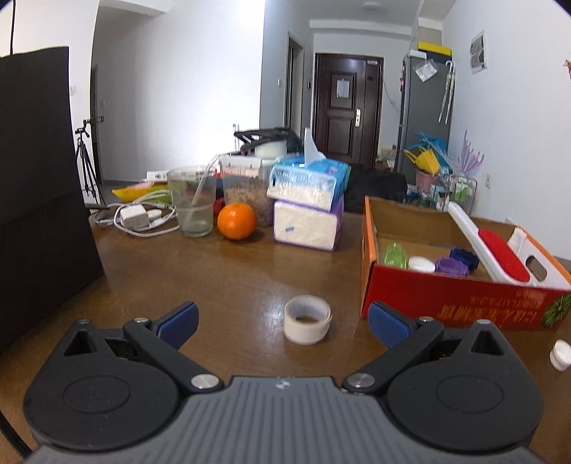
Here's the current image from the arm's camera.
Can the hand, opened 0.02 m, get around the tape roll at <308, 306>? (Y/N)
N.
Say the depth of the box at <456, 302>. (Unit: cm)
23.4 cm.
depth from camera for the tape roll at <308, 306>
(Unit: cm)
26.5 cm.
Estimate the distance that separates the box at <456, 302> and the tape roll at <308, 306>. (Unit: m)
0.162 m.
